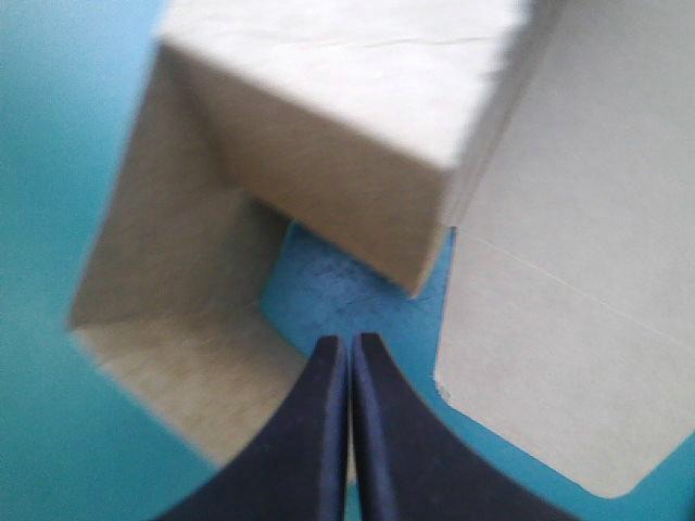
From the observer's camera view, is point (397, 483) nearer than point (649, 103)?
Yes

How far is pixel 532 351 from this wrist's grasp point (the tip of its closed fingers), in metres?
0.230

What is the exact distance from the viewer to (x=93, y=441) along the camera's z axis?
1.128 ft

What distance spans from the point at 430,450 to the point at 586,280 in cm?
27.9

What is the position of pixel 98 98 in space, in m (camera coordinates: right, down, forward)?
(-0.168, -0.093, 0.372)

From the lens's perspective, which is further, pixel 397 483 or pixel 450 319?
pixel 450 319

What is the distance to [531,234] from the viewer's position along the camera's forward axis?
326 millimetres

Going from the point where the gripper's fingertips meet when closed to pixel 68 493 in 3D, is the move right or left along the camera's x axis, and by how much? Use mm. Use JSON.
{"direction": "left", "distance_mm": 174}

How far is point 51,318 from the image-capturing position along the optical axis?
35.8 centimetres

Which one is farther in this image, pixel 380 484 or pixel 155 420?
pixel 155 420

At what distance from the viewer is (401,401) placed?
88 mm

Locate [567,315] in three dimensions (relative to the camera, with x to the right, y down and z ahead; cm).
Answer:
(13.2, 4.8, 31.8)

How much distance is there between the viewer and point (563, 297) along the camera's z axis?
0.320 metres

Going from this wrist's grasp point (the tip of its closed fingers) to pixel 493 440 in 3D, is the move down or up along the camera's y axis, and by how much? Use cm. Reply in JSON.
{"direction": "down", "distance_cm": 8.9}

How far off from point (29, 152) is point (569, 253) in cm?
36.1

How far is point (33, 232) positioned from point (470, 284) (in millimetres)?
292

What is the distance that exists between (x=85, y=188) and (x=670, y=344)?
1.238ft

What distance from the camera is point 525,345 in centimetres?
31.9

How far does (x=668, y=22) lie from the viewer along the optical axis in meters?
0.326

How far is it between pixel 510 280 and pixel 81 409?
28.2cm

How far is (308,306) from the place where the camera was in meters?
0.338

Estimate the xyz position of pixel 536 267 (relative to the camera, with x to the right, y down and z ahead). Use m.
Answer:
(0.116, 0.020, 0.323)

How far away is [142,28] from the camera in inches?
14.72

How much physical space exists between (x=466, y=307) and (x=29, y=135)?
0.317 meters

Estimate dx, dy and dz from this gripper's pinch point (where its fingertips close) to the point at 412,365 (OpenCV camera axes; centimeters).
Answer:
(4.0, 4.8, 20.6)
